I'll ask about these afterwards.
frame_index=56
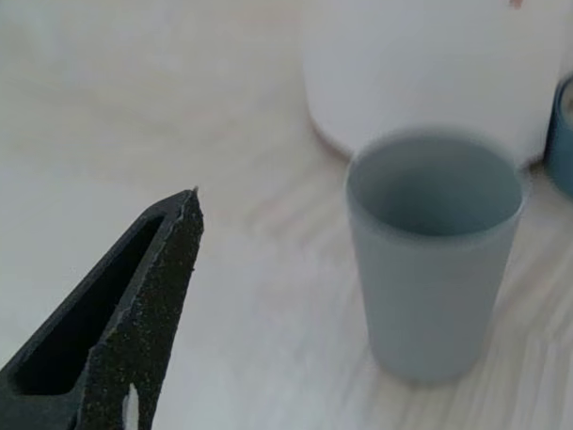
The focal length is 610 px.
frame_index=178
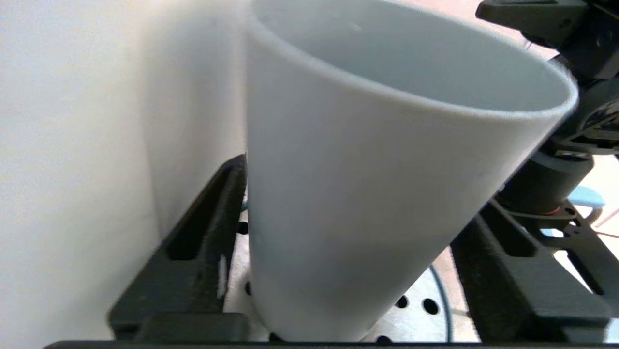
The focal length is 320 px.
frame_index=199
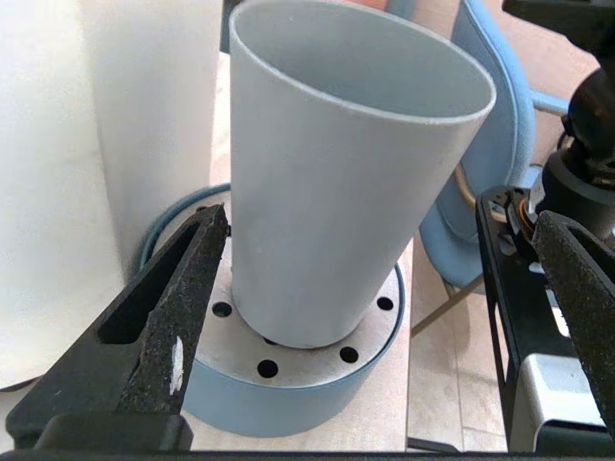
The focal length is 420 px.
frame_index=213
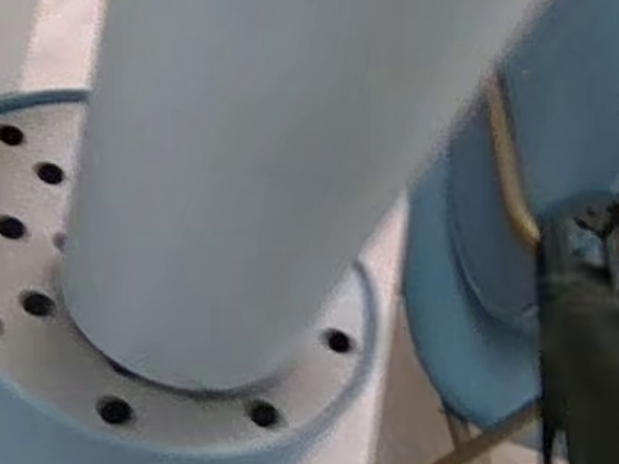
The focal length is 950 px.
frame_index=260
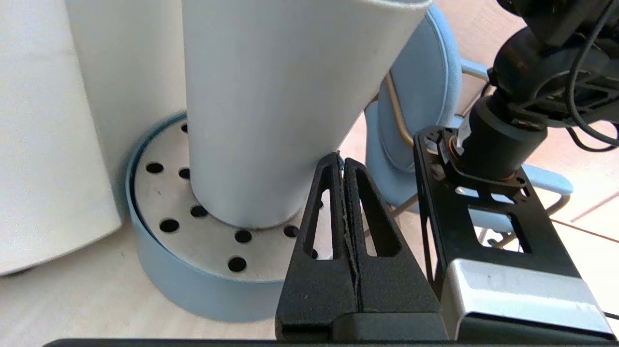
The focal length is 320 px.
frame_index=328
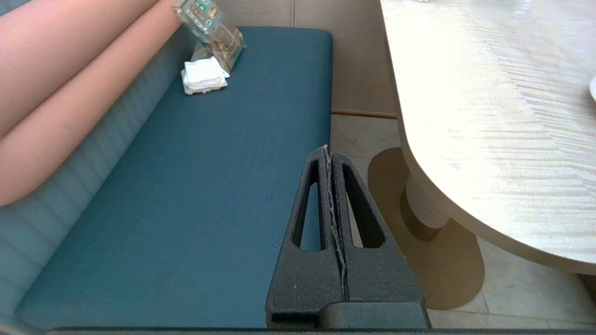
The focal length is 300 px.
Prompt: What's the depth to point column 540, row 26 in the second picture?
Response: About 25.5 cm from the camera.

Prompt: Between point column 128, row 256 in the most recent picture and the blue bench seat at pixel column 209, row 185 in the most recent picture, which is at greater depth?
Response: That would be the blue bench seat at pixel column 209, row 185 in the most recent picture.

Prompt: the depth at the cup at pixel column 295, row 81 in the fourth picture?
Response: It's roughly 15.9 cm from the lens.

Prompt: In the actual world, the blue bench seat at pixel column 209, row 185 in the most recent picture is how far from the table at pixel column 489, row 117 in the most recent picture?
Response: 56.9 cm or so.

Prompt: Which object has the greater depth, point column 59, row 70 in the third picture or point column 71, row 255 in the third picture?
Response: point column 71, row 255 in the third picture

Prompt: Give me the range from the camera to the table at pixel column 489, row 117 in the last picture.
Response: 41.2 cm, roughly.

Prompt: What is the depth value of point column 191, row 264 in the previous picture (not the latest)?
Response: It's roughly 14.0 cm from the lens.

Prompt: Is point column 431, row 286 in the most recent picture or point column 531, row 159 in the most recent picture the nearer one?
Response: The closer one is point column 531, row 159 in the most recent picture.

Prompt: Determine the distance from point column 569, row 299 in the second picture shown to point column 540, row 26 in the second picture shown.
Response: That's roughly 27.4 cm.

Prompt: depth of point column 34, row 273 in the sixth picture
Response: The camera is 55.2 cm from point column 34, row 273 in the sixth picture.

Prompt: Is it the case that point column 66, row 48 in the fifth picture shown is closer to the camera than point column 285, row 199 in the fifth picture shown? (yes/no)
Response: Yes

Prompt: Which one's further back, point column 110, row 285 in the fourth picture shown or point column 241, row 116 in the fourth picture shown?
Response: Point column 110, row 285 in the fourth picture shown, by depth.

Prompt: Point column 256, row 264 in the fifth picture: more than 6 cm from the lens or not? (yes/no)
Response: Yes

